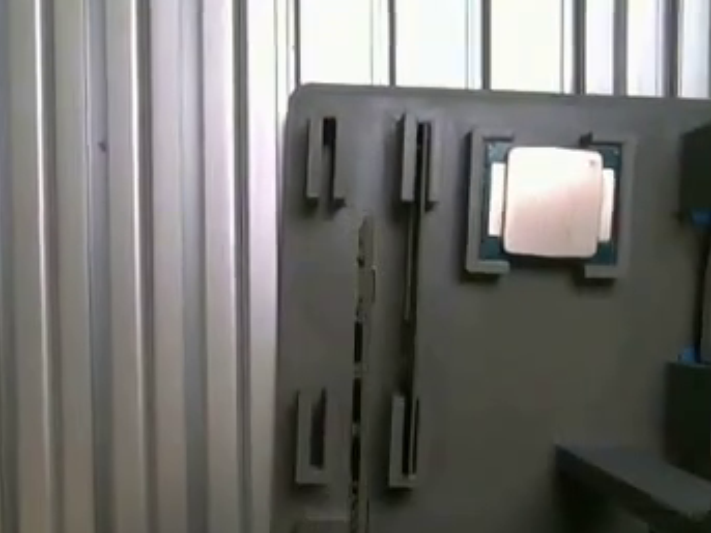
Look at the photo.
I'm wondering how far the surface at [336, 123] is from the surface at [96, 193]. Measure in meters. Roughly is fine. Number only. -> 0.11
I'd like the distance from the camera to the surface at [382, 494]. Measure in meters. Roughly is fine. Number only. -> 0.33
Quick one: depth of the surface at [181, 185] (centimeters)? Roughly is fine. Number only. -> 34
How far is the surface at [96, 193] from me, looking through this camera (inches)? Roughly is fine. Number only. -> 13
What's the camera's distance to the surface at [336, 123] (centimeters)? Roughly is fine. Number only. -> 32
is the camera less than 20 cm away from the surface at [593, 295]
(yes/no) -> no
